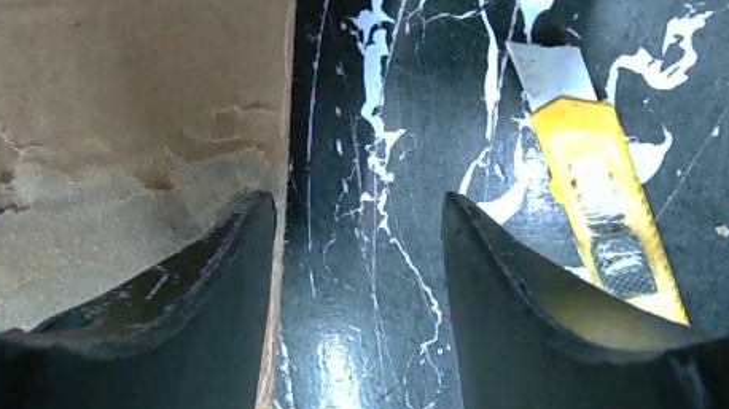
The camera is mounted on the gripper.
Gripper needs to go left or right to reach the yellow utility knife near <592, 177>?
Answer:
Confirmed: right.
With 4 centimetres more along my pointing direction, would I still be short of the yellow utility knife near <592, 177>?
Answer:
Nope.
